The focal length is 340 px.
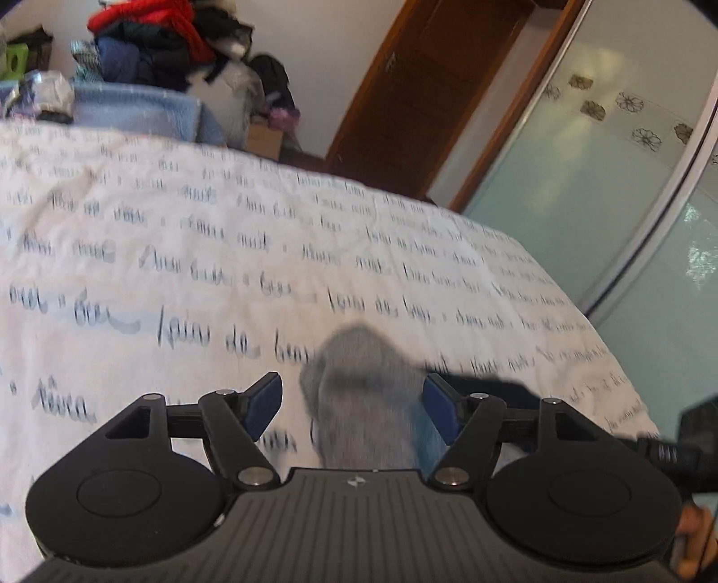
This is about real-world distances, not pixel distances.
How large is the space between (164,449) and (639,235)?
114.5 centimetres

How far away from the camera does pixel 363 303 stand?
0.31m

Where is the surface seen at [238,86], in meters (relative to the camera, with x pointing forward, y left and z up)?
(1.368, 0.588, 1.088)

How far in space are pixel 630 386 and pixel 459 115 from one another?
242.0 cm

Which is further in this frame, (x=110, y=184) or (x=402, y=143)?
(x=402, y=143)

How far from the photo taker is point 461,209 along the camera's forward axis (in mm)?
1501

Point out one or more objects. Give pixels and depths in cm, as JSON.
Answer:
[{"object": "white bedspread", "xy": [179, 268], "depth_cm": 23.7}, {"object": "wooden door", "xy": [426, 90], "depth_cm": 203.9}, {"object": "blue blanket", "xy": [134, 112], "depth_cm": 50.8}]

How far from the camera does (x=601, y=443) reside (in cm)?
6.2

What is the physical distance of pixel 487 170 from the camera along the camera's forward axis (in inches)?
54.06

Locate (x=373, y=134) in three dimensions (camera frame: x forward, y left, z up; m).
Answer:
(2.204, -0.135, 1.200)

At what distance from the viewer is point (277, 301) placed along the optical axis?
26.3cm

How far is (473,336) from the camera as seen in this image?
350mm

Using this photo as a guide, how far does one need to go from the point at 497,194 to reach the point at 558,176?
0.33 meters

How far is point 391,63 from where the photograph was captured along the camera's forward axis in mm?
1840

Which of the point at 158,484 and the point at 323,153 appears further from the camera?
the point at 323,153

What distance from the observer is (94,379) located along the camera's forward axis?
0.461ft

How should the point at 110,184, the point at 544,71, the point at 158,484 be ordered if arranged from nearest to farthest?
the point at 158,484 → the point at 110,184 → the point at 544,71

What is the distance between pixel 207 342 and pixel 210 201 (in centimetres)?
19.2
